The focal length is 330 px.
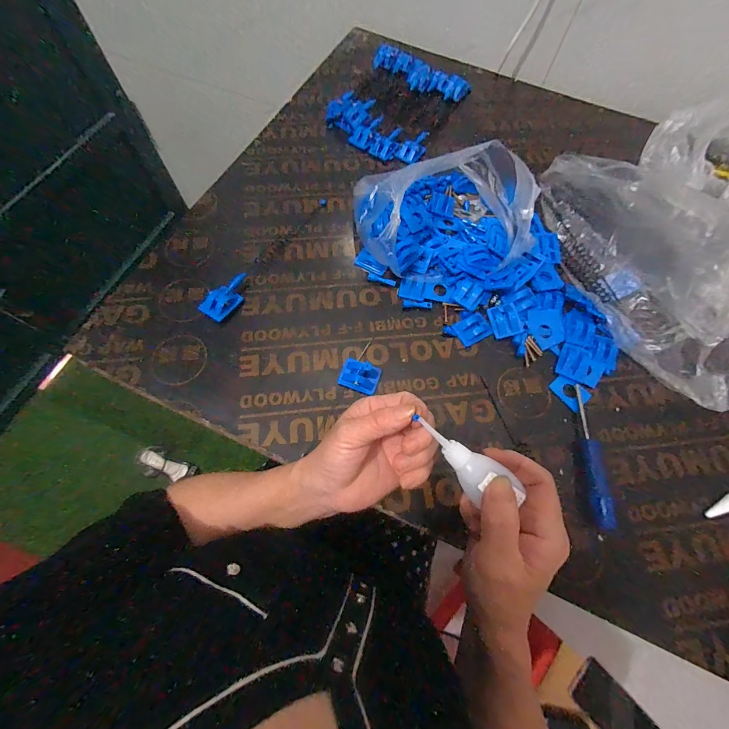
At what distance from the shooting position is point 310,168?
1.728ft

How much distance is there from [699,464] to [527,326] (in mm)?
237

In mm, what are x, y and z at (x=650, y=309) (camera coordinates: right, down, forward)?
(371, -71, 433)

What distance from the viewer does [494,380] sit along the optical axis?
1.320ft

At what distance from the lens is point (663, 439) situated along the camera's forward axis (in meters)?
0.39

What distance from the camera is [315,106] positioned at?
572mm

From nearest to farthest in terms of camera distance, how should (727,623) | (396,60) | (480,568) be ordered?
(480,568)
(727,623)
(396,60)

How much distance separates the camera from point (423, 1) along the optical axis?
614mm

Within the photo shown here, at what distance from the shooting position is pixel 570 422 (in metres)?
0.39

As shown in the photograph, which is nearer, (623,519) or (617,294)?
(623,519)

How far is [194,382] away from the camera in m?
0.39

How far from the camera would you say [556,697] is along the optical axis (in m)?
0.55

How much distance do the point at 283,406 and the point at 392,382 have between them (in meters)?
0.13

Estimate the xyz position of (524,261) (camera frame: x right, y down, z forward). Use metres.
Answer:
(0.214, -0.137, 0.446)

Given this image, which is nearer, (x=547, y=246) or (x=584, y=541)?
(x=584, y=541)

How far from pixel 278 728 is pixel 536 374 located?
388 mm

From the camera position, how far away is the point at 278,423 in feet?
1.23

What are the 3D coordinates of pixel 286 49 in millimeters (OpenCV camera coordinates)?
(-152, -617, 654)

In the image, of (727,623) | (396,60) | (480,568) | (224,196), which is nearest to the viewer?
(480,568)

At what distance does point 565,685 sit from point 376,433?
0.65 m

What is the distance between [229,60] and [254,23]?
77 mm

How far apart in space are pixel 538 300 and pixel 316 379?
0.30 metres

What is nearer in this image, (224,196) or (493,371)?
(493,371)
